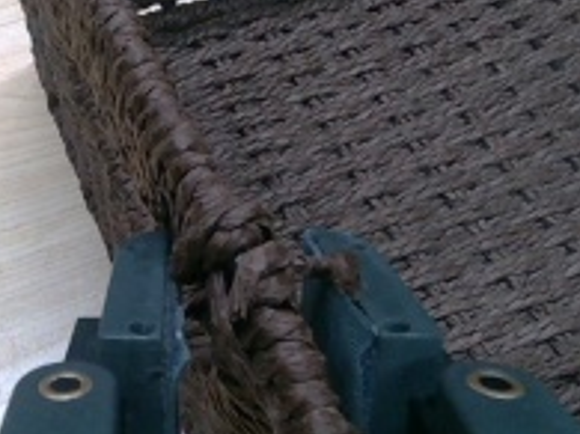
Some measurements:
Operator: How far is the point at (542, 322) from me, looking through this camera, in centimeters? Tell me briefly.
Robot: 20.6 cm from the camera.
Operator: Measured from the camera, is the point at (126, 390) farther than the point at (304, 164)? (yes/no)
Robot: no
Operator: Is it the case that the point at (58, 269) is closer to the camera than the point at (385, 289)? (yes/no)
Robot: no
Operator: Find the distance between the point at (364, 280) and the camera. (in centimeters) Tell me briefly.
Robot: 9.1 cm or so.
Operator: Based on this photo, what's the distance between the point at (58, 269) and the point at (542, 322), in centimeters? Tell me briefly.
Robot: Close to 15.1 cm.
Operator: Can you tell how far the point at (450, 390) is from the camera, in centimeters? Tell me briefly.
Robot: Around 7.4 cm.
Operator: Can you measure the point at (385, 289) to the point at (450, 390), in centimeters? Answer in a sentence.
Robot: The distance is about 1.8 cm.
